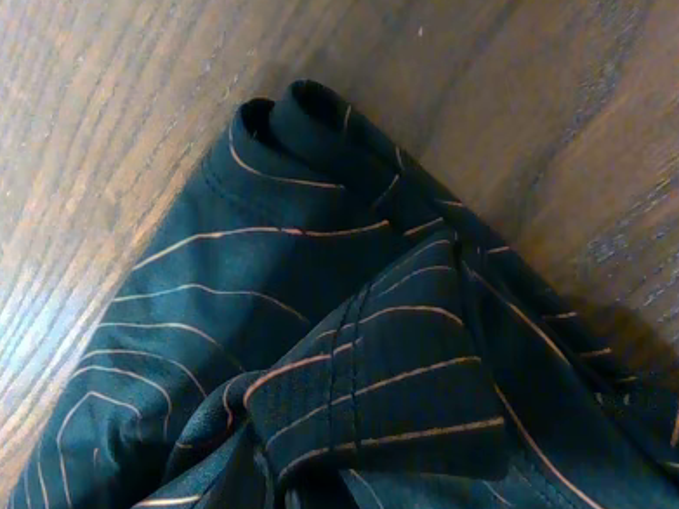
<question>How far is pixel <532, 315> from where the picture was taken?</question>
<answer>12.0cm</answer>
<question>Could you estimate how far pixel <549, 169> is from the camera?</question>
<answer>11.7cm</answer>
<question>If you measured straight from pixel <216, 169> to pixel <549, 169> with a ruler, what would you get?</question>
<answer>8.1cm</answer>
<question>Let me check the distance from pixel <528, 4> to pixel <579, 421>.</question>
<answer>8.2cm</answer>
